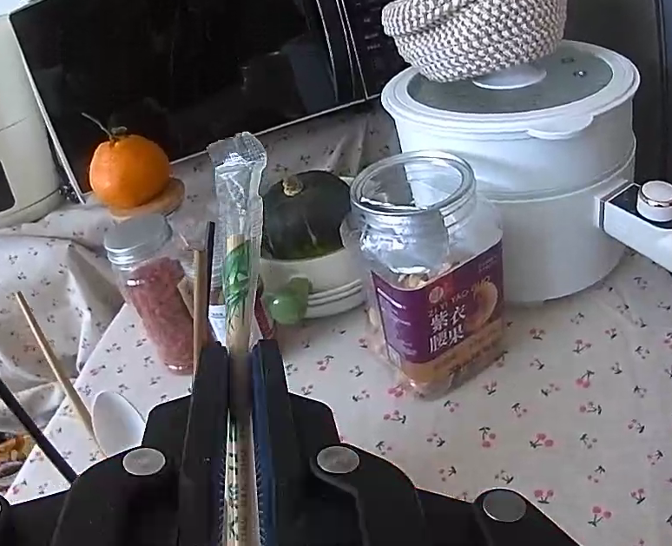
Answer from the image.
> the camera and the point at [420, 230] more than 0.2 metres apart? (Y/N)
Y
> Could you check which is nearer to the camera, the point at [121, 318] or the point at [563, 150]?
point at [563, 150]
> Of the point at [421, 417] and the point at [170, 536], is the latter farther from the camera? (Y/N)
N
> In this picture, how far from the camera is the point at [615, 437]? I need it in m.
0.332
> Guess how far the point at [484, 305] is from the lens. I need it in m.
0.382
> If I drew a straight line from the point at [484, 305] to the point at [563, 150], how long would it be? I need it in m.
0.126
> How far does the point at [170, 536] sit from the point at [421, 417]? I need it in m.
0.347
